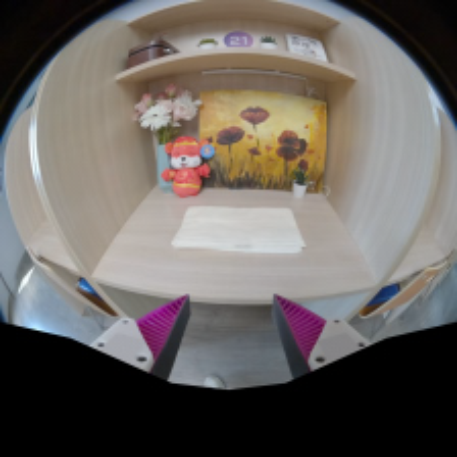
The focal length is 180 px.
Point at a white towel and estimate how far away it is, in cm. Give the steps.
Location: (266, 231)
Endpoints: (181, 227), (299, 231)
Size in pixels = sqrt((299 - 181)**2 + (231 - 227)**2) = 118 px
True size ~ 33.6 cm
Distance = focal length * true size / size in pixels = 180 * 33.6 / 118 = 51.3 cm
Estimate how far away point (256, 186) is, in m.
0.68
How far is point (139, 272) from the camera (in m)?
0.39
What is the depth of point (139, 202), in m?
0.63
